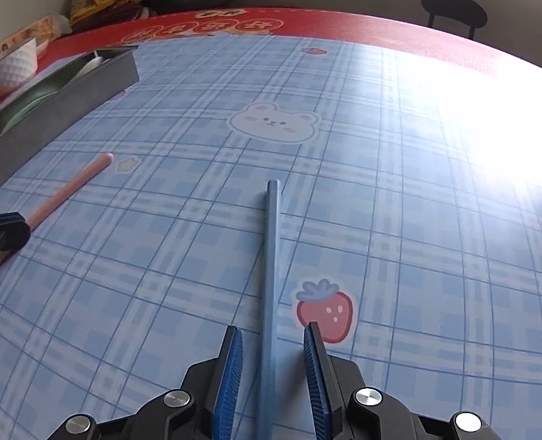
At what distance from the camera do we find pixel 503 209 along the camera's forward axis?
170 mm

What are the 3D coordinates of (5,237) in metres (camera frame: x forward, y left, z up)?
(0.150, 0.162, -0.005)

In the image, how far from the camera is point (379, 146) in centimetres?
21.0

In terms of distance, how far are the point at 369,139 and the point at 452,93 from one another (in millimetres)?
152

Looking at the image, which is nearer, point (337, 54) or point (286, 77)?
point (286, 77)

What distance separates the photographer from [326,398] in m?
0.07

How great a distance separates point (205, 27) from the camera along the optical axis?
1.491 feet

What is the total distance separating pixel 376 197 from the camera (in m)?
0.18

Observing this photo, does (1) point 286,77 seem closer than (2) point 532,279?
No

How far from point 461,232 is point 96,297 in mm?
196

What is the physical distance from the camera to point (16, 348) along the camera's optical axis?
0.402 ft

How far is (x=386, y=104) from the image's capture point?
252 mm

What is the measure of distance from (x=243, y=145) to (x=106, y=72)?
0.18 metres

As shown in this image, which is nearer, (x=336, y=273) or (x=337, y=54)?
(x=336, y=273)

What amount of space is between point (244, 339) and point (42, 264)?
0.431 feet

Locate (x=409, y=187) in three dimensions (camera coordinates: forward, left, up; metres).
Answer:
(0.183, -0.082, 0.021)

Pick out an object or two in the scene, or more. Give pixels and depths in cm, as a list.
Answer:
- blue chopstick (270, 269): 14.4 cm

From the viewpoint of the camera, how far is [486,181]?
188 millimetres
